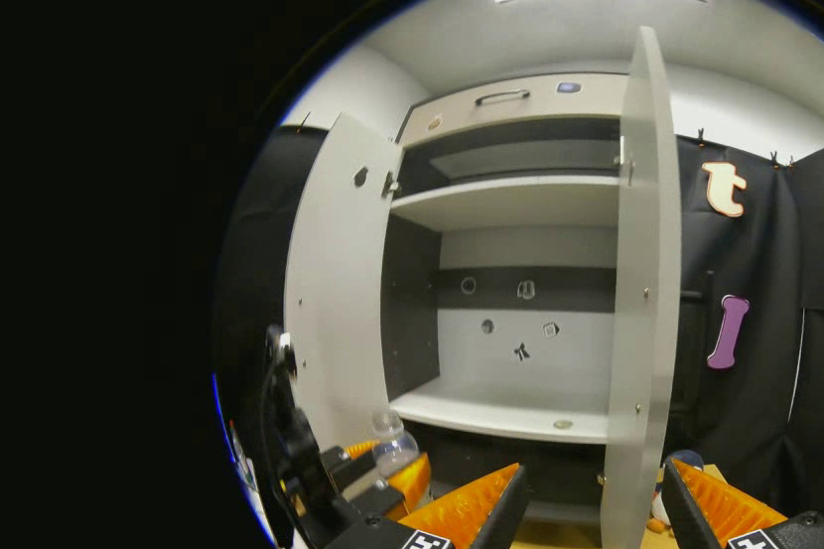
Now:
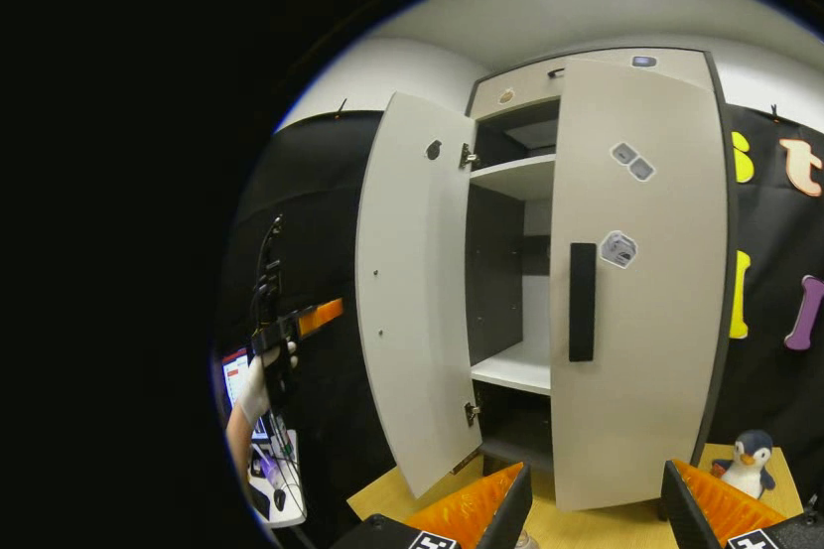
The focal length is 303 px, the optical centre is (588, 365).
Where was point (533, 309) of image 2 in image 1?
[450, 343]
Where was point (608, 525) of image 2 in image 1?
out of view
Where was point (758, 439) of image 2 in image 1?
[688, 458]
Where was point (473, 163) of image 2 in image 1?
[394, 192]
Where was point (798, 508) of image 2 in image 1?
hidden
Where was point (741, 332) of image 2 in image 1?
hidden
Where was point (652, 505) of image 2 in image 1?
[590, 534]
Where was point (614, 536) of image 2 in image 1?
out of view
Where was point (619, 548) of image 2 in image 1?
out of view
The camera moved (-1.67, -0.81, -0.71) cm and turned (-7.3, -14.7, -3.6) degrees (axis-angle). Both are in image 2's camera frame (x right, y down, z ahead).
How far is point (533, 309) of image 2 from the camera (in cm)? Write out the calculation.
Match in image 1: (450, 343)
Lens distortion: too large to triangulate
Depth ≈ 81.7 cm
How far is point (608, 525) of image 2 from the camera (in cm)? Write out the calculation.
Match in image 1: out of view, so can't triangulate
Depth ≈ 57.5 cm
